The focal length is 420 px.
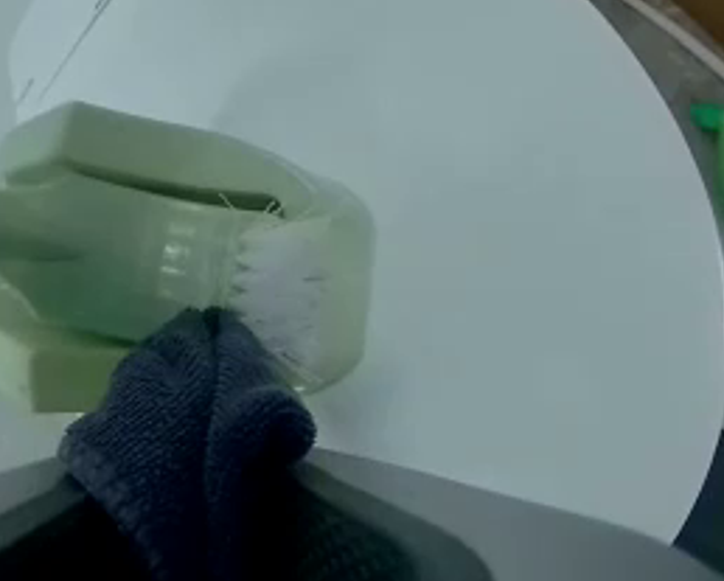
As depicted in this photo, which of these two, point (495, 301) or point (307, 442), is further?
point (495, 301)

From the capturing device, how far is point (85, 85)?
27.8cm

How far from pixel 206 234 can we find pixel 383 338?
3.26 inches

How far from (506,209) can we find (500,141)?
0.025 meters

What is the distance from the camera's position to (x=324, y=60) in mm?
191

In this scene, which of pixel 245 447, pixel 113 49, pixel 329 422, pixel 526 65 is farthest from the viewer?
pixel 113 49

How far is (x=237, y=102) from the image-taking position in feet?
0.695

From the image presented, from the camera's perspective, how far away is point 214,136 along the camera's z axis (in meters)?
0.128

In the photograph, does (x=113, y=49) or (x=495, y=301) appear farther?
(x=113, y=49)

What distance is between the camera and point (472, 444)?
0.163 metres

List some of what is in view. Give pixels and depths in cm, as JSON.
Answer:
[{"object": "bunched dark blue cloth", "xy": [192, 433], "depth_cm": 8.6}]

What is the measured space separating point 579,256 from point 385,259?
0.071 m

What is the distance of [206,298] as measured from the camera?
0.430 feet

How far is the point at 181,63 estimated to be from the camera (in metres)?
0.231

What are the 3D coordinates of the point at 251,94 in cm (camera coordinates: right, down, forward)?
(-5.4, -10.6, 20.8)

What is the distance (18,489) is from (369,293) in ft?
0.462

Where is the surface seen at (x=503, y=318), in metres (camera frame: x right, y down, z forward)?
(0.051, 0.010, 0.161)

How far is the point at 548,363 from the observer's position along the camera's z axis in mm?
155
